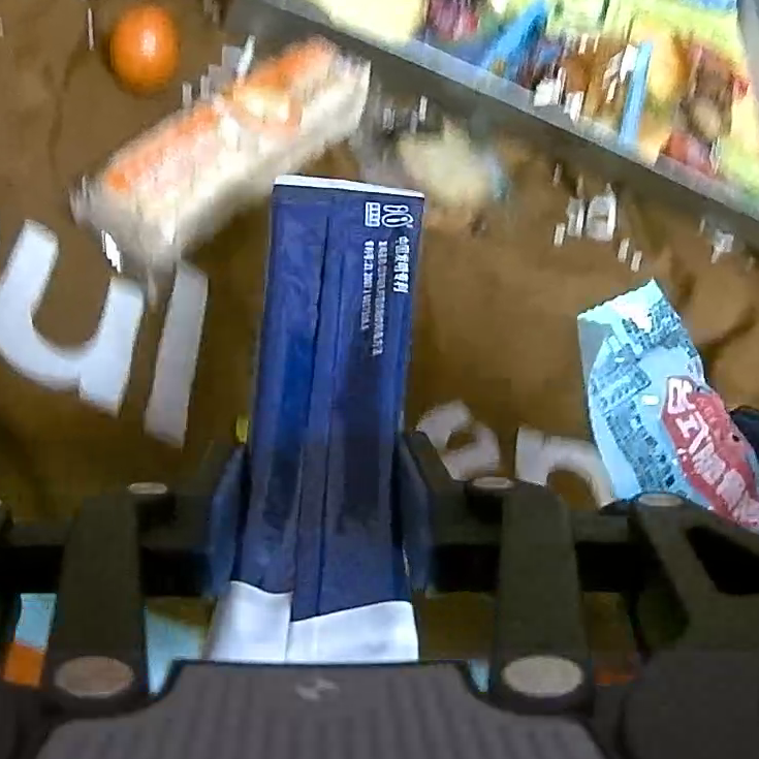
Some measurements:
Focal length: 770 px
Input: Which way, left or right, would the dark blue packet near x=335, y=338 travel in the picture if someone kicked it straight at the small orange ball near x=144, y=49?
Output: left
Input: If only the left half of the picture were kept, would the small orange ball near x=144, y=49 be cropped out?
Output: no
